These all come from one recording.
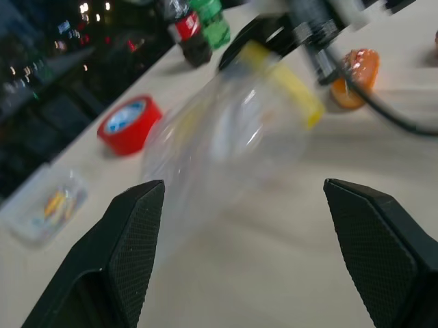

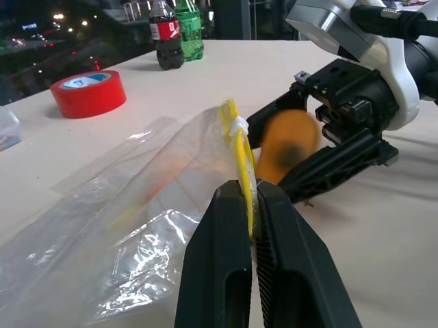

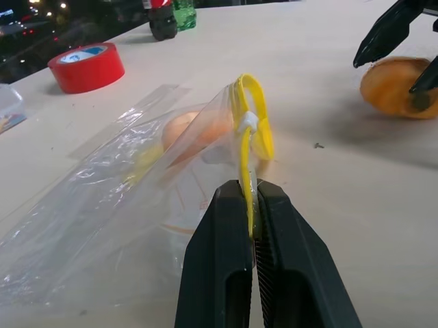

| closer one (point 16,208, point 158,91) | Point 16,208 |
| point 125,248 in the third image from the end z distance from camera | 63 mm |
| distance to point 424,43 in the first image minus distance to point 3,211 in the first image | -142 mm |
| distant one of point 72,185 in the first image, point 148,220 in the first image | Point 72,185 in the first image |
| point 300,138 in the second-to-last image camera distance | 176 mm |
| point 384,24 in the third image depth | 218 mm |
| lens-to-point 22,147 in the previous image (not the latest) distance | 352 mm |
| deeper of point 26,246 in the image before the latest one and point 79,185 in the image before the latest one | Point 79,185 in the image before the latest one |
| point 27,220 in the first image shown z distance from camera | 401 mm |
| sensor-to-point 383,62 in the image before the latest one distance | 152 mm |
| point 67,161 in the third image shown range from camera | 259 mm |
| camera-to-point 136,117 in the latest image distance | 311 mm |
